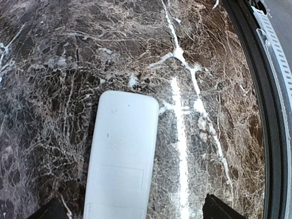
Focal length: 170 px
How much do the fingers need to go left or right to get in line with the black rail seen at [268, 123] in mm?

right: 187

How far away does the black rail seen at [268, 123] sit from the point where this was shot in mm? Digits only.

178

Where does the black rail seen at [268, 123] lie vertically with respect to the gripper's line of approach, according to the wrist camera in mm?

up: 8

